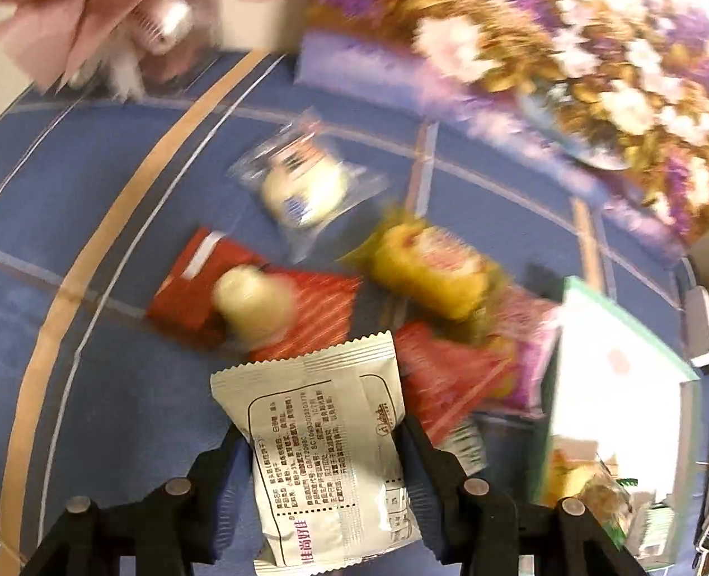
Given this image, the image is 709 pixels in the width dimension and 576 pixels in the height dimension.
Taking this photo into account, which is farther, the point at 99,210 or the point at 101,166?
the point at 101,166

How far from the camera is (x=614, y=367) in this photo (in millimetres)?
258

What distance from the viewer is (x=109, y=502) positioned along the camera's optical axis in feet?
0.452

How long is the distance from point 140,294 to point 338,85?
11.65 inches

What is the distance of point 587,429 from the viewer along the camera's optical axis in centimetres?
22.3

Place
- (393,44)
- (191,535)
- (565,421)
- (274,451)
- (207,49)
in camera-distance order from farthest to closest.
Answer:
(207,49) → (393,44) → (565,421) → (274,451) → (191,535)

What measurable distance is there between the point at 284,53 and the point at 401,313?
15.07 inches

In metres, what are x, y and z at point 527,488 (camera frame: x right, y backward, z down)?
(0.122, -0.181, 0.129)

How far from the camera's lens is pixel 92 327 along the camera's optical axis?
18.3cm

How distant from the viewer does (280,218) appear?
0.747ft

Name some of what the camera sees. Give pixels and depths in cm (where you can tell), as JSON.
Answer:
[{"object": "pink packet", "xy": [529, 341], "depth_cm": 19.7}, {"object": "red packet", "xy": [194, 296], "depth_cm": 18.6}, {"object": "blue bedspread", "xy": [45, 241], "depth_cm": 20.1}, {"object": "yellow packet", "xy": [428, 269], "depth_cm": 20.6}, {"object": "floral purple pillow", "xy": [549, 51]}, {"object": "white snack packet", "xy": [325, 453], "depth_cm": 10.0}]

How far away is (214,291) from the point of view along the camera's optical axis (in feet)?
0.621

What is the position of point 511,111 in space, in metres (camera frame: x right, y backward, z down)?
(0.172, -0.311, -0.197)

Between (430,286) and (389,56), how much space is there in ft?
0.848

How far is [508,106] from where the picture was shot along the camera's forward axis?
12.12 inches

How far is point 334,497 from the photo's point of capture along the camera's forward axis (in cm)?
9.5

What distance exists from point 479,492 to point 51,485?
24.8cm

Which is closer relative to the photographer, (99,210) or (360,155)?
(99,210)
